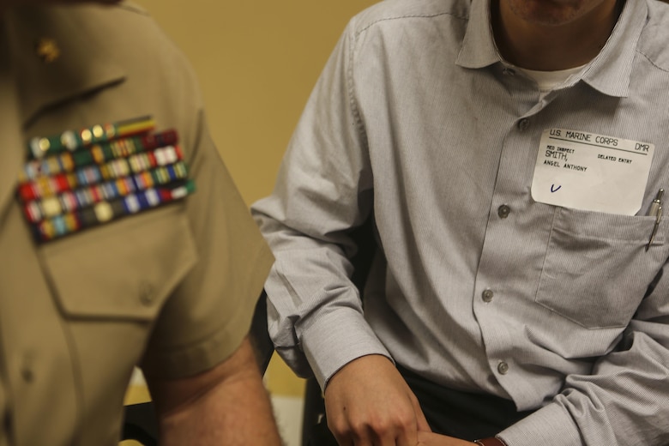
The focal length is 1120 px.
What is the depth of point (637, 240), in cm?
125.8
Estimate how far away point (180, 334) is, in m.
1.039
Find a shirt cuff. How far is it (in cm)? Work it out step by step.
Pixel: (339, 342)
Endpoints: (306, 357), (370, 328)
Size in the image = sqrt((370 - 306)**2 + (357 - 328)**2) = 70 px
Real size ~ 8.2 cm
Distance from the camera = focal length * real size / size in the image = 1120 * 8.2 / 70 = 131.2 cm
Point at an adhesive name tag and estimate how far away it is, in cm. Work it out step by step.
Pixel: (591, 171)
Endpoints: (535, 166), (647, 177)
Size in the image = sqrt((647 - 535)**2 + (177 - 166)**2) = 113 px
Real size ~ 12.6 cm
Distance from the camera = focal length * real size / size in the image = 1120 * 12.6 / 113 = 124.9 cm
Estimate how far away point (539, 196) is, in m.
1.268
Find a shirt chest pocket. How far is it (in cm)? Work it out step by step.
Pixel: (122, 266)
Endpoints: (55, 290), (192, 240)
Size in the image = sqrt((192 - 55)**2 + (290 - 240)**2) = 146 px
Real size ~ 12.6 cm
Distance from the camera = focal length * real size / size in the image = 1120 * 12.6 / 146 = 96.7 cm
